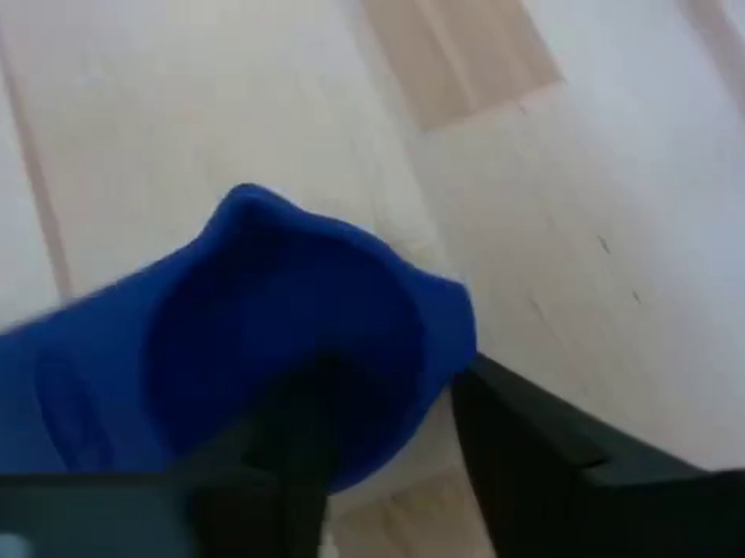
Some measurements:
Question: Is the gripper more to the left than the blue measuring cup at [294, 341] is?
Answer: no

